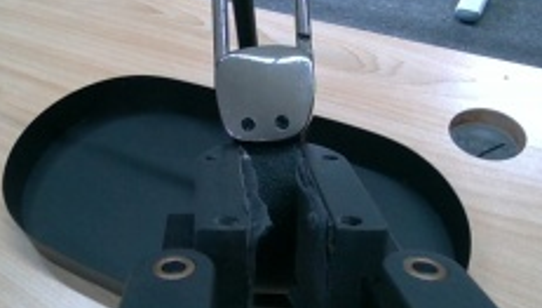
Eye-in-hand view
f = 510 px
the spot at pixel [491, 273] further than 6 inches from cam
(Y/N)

Y.

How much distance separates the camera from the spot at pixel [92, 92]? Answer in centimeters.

37.8

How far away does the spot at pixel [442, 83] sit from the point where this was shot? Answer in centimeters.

40.7

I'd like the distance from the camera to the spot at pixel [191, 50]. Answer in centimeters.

44.9

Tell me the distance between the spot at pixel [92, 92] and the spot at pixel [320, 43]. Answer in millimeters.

197

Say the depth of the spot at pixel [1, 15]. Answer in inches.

19.8

